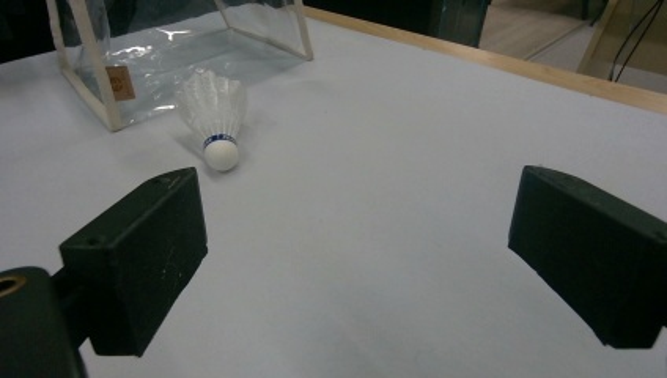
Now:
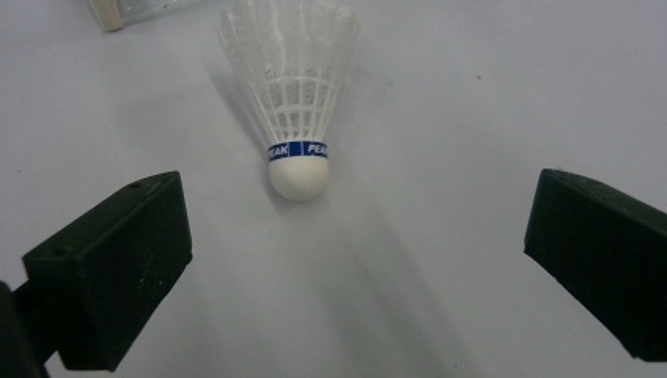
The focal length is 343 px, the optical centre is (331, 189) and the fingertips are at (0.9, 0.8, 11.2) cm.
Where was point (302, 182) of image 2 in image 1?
[222, 153]
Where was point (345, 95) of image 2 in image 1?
[250, 131]
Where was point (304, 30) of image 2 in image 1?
[214, 88]
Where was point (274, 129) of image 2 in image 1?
[205, 134]
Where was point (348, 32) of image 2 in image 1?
[238, 90]
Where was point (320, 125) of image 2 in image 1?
[229, 128]
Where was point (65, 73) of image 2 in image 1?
[87, 151]
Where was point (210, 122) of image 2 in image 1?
[173, 154]
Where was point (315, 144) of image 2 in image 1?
[227, 136]
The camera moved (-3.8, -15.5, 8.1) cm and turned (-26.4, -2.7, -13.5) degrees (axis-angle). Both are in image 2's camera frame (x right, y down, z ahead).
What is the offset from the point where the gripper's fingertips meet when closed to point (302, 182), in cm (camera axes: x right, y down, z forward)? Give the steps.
Match in image 1: (222, 153)
Lens distortion: small
Corrected for the turn = (222, 153) rotated by (26.4, 2.7, 13.5) degrees = (255, -55)
Disparity in y = -55 - 182 = -237 px
Pixels from centre = -55 - 189 = -244 px
Depth = (focal length * move down - pixels from centre * move ahead) / disparity = (343 * (-15.5) - (-244) * 8.1) / (-237) = (-5316.5 - (-1976.4)) / (-237) = -3340.1 / (-237) = 14.1 cm
Right of the camera = (x - centre x) * depth / focal length = (302 - 331) * 14.1 / 343 = -1.2 cm
Down from the camera = (y - centre y) * depth / focal length = (182 - 189) * 14.1 / 343 = -0.3 cm
Offset = (right, down, depth) - fingertips = (-1.2, -0.3, 14.1) - (0.9, 0.8, 11.2) = (-2.1, -1.1, 2.9) cm
Between the fingers? no
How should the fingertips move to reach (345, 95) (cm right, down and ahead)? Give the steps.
Match in image 1: (250, 131)
Lens distortion: small
Corrected for the turn = (250, 131) rotated by (26.4, 2.7, 13.5) degrees = (291, -78)
Disparity in y = -78 - 95 = -173 px
Pixels from centre = -78 - 189 = -267 px
Depth = (focal length * move down - pixels from centre * move ahead) / disparity = (343 * (-15.5) - (-267) * 8.1) / (-173) = (-5316.5 - (-2162.7)) / (-173) = -3153.8 / (-173) = 18.2 cm
Right of the camera = (x - centre x) * depth / focal length = (345 - 331) * 18.2 / 343 = 0.7 cm
Down from the camera = (y - centre y) * depth / focal length = (95 - 189) * 18.2 / 343 = -5.0 cm
Offset = (right, down, depth) - fingertips = (0.7, -5.0, 18.2) - (0.9, 0.8, 11.2) = (-0.2, -5.8, 7.0) cm
Between the fingers? no
